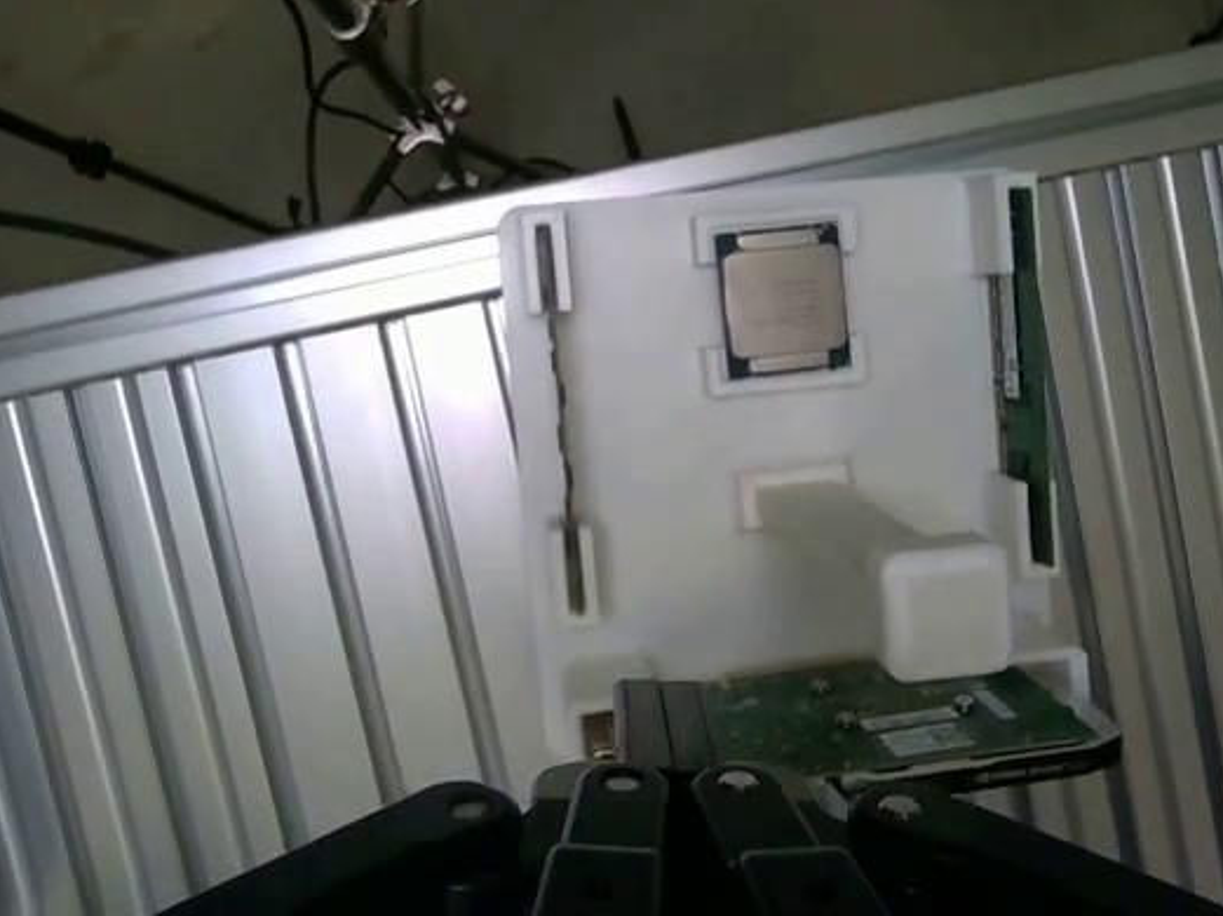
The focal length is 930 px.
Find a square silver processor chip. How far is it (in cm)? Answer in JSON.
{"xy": [785, 294], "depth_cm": 32.7}
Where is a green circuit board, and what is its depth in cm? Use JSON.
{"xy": [900, 717], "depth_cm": 29.5}
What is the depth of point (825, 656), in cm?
34.4
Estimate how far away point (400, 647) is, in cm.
35.0
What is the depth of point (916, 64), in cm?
119.5
